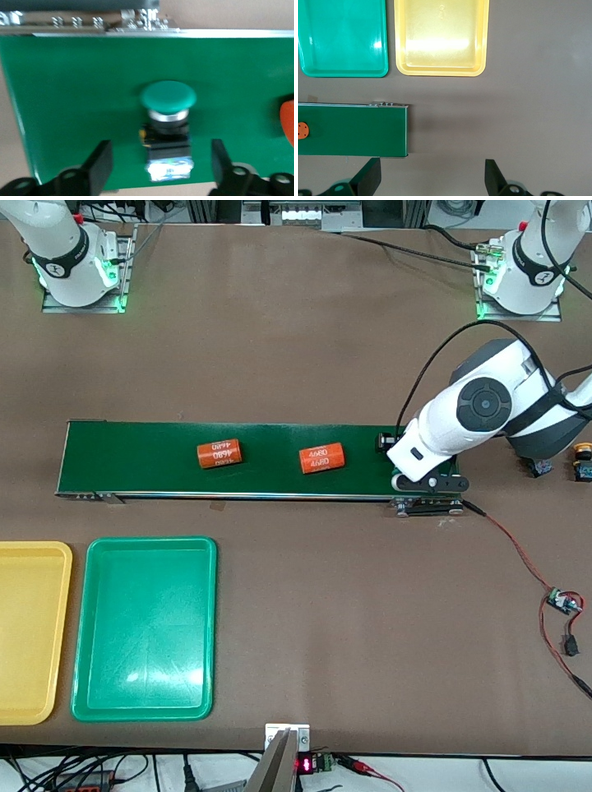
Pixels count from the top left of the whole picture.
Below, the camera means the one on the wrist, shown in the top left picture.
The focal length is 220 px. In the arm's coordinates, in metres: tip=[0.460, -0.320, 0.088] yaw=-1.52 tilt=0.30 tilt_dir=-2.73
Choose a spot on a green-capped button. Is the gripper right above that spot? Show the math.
Green-capped button: pixel (168, 97)
Where the gripper would land: (161, 137)
Offset right in the picture ≈ 0.007 m
Offset up in the picture ≈ 0.033 m
Picture right, in the arm's axes = (cos(yaw), sin(yaw)) = (cos(-1.52), sin(-1.52)) = (0.051, -0.999)
Picture up, in the arm's axes = (-sin(yaw), cos(yaw)) = (0.999, 0.051)
Move = offset right × picture right + offset up × picture up = 0.007 × (0.051, -0.999) + 0.033 × (0.999, 0.051) = (0.033, -0.005) m
Goal = tip + move = (0.460, -0.320) + (0.033, -0.005) = (0.493, -0.325) m
Length of the move = √(0.033² + (-0.005)²) = 0.033 m
Lined up (within 0.02 m)? 0.033 ≥ 0.02, so no
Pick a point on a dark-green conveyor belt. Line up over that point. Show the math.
Dark-green conveyor belt: pixel (77, 86)
Where the gripper would land: (161, 137)
Offset right in the picture ≈ -0.063 m
Offset up in the picture ≈ 0.041 m
Picture right, in the arm's axes = (cos(yaw), sin(yaw)) = (cos(-1.52), sin(-1.52)) = (0.051, -0.999)
Picture up, in the arm's axes = (-sin(yaw), cos(yaw)) = (0.999, 0.051)
Move = offset right × picture right + offset up × picture up = -0.063 × (0.051, -0.999) + 0.041 × (0.999, 0.051) = (0.038, 0.065) m
Goal = tip + move = (0.460, -0.320) + (0.038, 0.065) = (0.498, -0.255) m
Length of the move = √(0.038² + 0.065²) = 0.075 m
Lined up before moving (within 0.02 m)? 0.075 ≥ 0.02, so no
